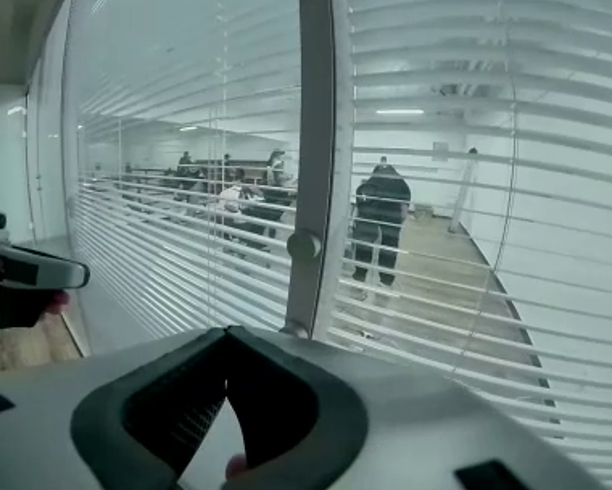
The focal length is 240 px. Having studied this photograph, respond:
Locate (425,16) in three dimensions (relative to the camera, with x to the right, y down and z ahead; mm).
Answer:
(125, -193, 165)

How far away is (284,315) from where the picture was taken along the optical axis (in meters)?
0.307

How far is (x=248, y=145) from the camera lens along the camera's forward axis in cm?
27.4

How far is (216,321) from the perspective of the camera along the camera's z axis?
37.4 cm

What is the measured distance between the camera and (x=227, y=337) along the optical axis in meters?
0.099

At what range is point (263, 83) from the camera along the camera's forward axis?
244mm

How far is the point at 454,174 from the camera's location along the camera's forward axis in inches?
7.87

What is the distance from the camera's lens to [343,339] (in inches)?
10.96

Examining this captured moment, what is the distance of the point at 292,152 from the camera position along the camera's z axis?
0.253m

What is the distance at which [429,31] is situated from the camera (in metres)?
0.169
